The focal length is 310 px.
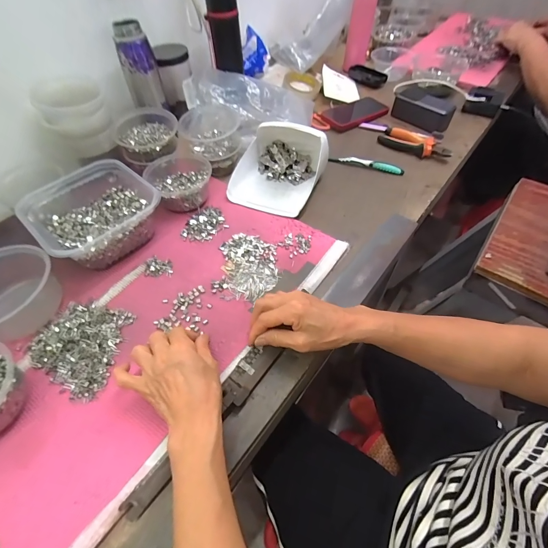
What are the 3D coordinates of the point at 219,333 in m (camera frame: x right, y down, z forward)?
(-0.073, 0.080, 0.416)

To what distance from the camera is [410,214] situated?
0.552 m

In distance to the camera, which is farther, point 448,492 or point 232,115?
point 232,115

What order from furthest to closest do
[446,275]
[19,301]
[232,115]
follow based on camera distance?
[446,275] → [232,115] → [19,301]

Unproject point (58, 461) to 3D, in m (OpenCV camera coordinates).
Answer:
(-0.231, 0.202, 0.333)

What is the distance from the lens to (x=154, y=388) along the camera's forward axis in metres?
0.322

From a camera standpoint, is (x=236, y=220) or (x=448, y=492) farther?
(x=236, y=220)

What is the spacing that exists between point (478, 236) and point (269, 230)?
22.38 inches

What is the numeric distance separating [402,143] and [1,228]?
0.787 meters

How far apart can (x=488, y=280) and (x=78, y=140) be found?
2.488 feet

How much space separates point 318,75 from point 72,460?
0.952m

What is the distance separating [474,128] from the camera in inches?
27.69

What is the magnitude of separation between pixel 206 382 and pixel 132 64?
59.4cm

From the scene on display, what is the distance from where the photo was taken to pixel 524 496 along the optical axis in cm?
22.7

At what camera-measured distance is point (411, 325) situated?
0.367 m

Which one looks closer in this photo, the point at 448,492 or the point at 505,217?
the point at 448,492

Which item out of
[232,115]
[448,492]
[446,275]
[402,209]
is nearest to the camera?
[448,492]

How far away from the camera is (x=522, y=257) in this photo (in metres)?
0.532

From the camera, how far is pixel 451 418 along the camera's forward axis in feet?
1.736

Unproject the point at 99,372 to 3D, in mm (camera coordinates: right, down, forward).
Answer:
(-217, 122, 384)

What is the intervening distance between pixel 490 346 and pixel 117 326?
0.463m

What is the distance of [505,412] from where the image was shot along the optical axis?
1.827 feet

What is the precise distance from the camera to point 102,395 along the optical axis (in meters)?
0.371
